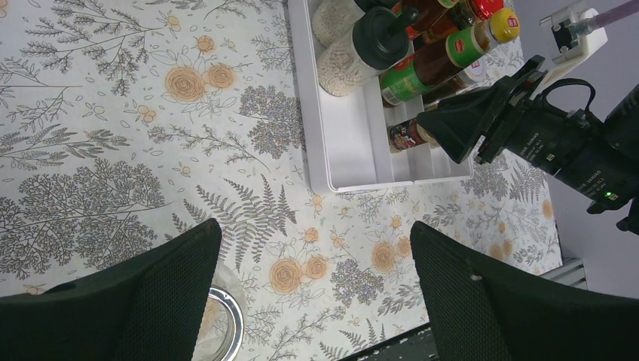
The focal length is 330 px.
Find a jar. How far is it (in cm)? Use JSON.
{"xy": [371, 47], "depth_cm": 34.3}
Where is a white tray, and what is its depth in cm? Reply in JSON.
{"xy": [353, 165], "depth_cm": 43.8}
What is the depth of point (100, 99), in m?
0.302
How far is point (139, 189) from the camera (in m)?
0.308
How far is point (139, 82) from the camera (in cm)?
32.1
